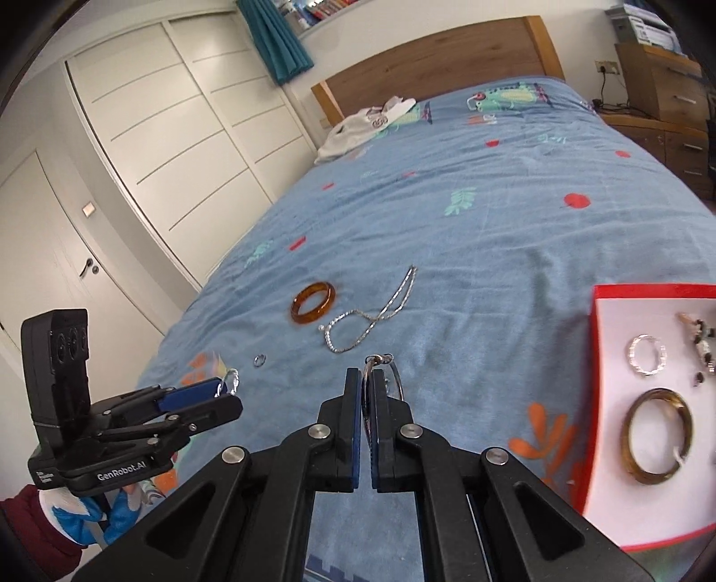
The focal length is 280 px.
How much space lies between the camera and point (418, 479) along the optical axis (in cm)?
6.4

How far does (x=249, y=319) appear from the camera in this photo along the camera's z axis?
1.478 feet

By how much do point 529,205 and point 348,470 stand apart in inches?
16.78

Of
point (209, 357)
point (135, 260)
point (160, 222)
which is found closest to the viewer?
point (209, 357)

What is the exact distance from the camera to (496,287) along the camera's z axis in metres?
0.272

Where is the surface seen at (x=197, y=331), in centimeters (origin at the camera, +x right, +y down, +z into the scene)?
(-39.4, 6.3, 56.4)

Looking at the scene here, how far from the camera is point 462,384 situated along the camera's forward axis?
216 mm

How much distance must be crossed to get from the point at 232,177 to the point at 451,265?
1467 millimetres

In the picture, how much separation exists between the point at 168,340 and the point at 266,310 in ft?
1.638

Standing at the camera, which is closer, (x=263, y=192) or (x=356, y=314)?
(x=356, y=314)

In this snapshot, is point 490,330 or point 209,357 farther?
point 209,357

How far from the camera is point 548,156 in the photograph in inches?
16.94

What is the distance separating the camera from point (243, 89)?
4.203ft

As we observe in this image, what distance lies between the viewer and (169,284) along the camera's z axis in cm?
131.8

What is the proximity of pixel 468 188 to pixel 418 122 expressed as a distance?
87.7 centimetres

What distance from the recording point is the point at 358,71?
4.229ft

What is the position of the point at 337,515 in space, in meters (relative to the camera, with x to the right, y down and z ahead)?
(-0.023, 0.175, 0.180)
